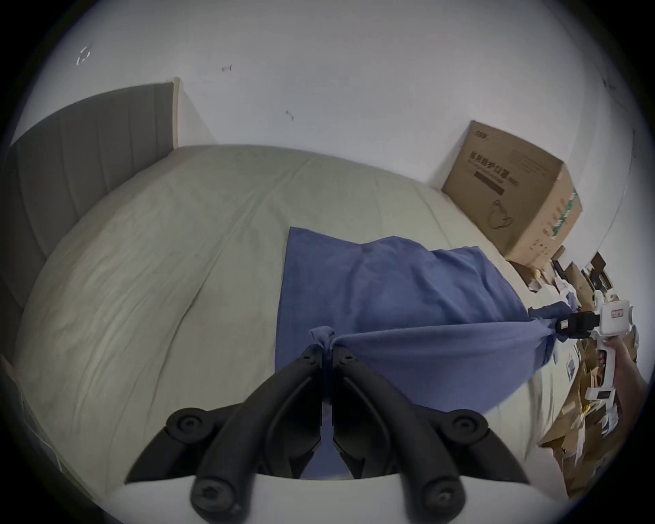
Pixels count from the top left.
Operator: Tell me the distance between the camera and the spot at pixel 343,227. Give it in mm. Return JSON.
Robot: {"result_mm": 390}
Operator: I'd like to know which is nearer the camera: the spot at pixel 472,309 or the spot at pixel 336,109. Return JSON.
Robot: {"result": "spot at pixel 472,309"}
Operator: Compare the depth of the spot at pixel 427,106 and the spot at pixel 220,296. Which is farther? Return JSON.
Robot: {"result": "spot at pixel 427,106"}
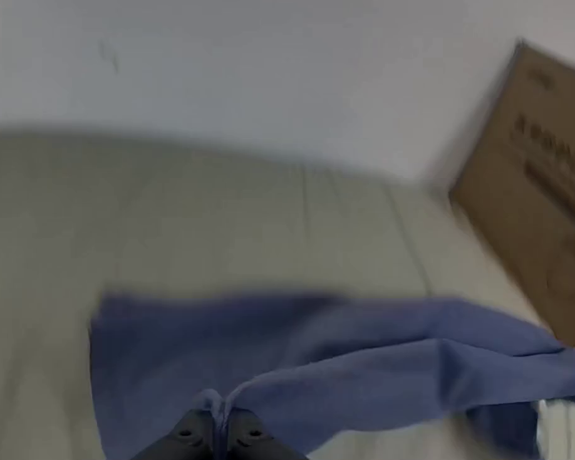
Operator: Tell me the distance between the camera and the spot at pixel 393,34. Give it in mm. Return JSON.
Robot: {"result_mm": 684}
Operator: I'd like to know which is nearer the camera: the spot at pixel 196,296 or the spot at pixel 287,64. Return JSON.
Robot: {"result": "spot at pixel 196,296"}
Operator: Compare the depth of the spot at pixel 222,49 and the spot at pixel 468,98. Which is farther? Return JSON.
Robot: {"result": "spot at pixel 468,98"}
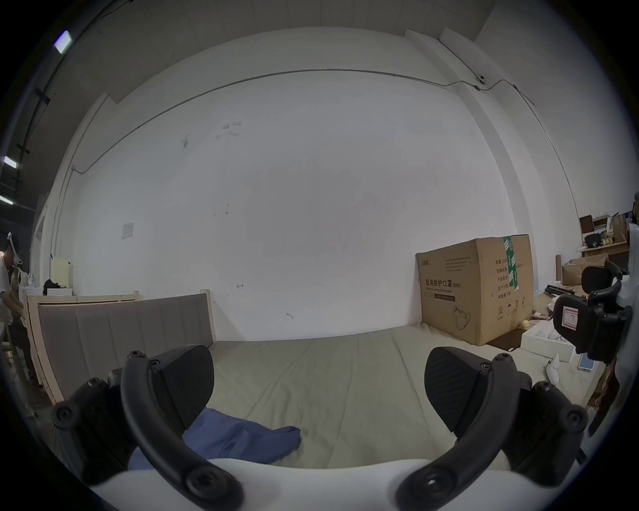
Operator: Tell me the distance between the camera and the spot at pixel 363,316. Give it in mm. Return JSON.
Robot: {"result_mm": 1201}
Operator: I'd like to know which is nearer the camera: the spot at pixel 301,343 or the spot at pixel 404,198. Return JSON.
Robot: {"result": "spot at pixel 301,343"}
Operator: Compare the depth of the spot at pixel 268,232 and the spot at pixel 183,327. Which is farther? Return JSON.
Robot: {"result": "spot at pixel 268,232"}
